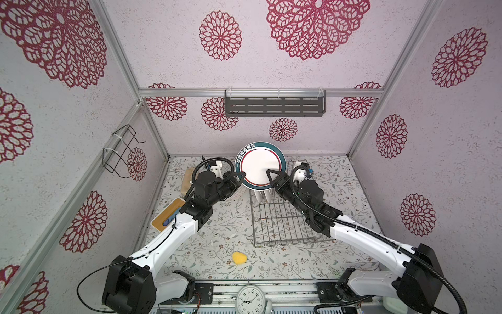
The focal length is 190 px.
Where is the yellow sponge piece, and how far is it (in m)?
(239, 258), 0.828 m
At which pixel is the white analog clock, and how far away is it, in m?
(250, 299), 0.710 m
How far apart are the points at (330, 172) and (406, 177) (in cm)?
37.1
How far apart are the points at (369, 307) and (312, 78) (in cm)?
98.5
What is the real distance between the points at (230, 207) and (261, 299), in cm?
43.8
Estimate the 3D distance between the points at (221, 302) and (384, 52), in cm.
122.2
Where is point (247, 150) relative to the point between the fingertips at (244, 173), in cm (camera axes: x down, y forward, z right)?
-9.1, 1.3, 1.4
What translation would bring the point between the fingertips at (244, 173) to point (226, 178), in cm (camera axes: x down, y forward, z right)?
1.9, -8.7, -5.9
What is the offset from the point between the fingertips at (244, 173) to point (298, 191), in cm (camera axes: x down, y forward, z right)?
5.4, -19.1, 16.7
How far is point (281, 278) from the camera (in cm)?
79.8
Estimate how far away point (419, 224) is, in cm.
78.8
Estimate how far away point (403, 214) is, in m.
0.868
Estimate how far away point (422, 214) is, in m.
0.772
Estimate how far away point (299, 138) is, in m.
1.199
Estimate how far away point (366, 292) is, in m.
0.600
